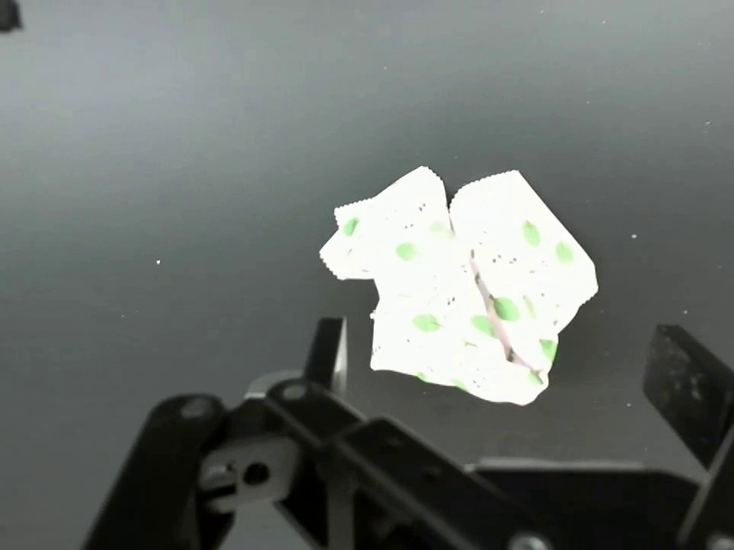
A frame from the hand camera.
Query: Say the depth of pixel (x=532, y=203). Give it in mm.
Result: 341
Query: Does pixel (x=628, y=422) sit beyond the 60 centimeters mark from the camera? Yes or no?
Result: No
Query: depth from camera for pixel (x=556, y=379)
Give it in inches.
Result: 14.7
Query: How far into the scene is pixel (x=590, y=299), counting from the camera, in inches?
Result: 14.0
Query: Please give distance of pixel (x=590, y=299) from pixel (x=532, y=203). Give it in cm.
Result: 7.4
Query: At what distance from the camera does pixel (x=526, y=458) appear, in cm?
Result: 39.2
